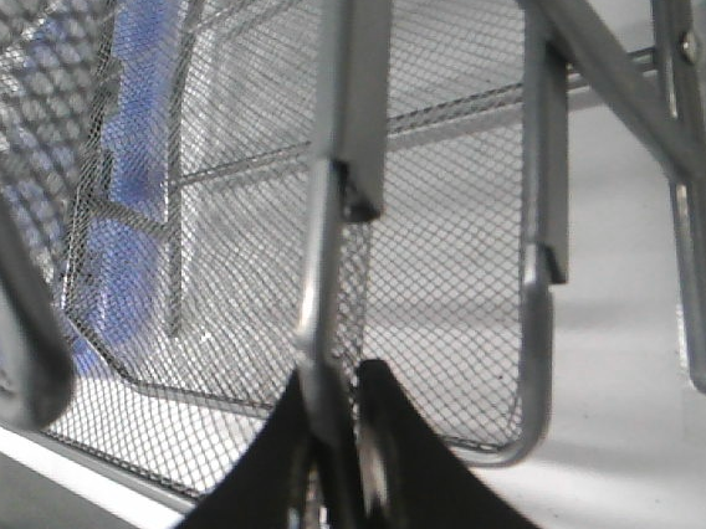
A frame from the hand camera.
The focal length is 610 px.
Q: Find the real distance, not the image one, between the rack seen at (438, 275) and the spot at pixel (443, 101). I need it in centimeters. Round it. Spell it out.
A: Seven centimetres.
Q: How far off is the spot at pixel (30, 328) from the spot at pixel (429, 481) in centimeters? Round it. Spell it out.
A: Five centimetres.
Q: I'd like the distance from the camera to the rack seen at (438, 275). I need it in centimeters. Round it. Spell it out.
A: Twenty-three centimetres.
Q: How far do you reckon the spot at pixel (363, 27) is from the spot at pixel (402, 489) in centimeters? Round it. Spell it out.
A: Seven centimetres.
